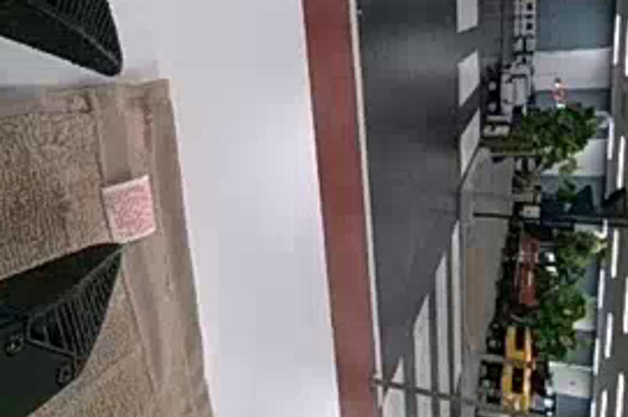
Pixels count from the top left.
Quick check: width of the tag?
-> 2 cm.
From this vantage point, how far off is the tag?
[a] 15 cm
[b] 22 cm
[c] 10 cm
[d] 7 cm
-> b
